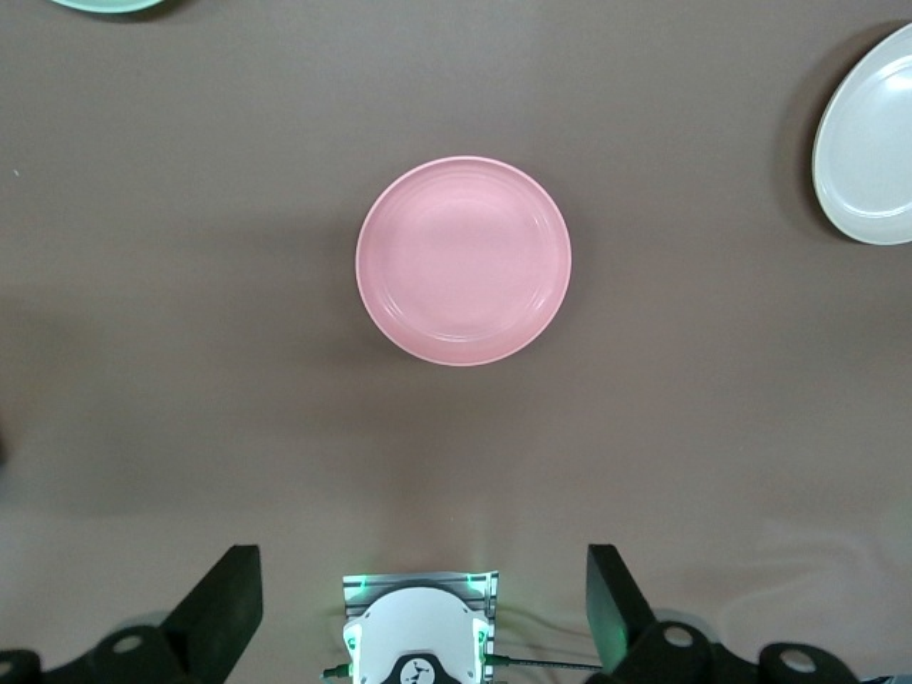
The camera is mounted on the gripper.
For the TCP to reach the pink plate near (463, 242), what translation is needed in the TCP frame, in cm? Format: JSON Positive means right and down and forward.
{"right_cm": 1.3, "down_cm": -13.0, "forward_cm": 37.1}

